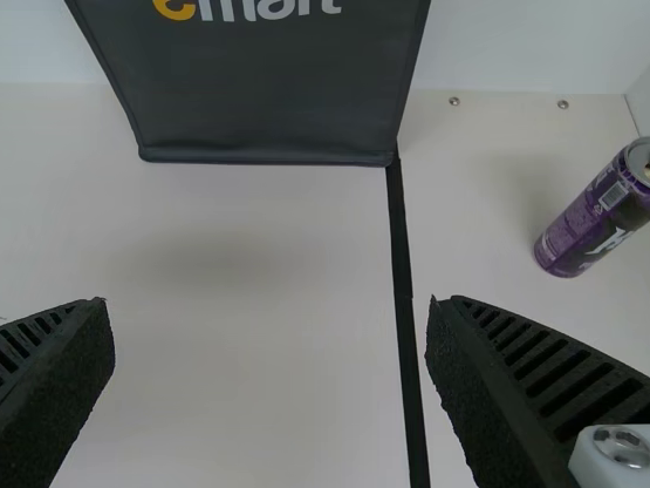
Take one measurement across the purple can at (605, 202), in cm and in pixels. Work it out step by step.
Real size ≈ 5.4 cm
Opposite edges: (590, 184), (632, 233)
Size in the image = sqrt((632 - 590)^2 + (233 - 184)^2) = 65 px
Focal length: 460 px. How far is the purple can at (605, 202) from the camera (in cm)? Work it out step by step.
Distance from the camera = focal length * real size / size in the image = 460 * 5.4 / 65 = 38.2 cm
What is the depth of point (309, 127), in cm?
49.7
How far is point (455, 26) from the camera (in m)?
0.521
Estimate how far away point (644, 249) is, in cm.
50.1
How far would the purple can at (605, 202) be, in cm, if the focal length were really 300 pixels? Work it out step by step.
Distance from the camera = focal length * real size / size in the image = 300 * 5.4 / 65 = 24.9 cm
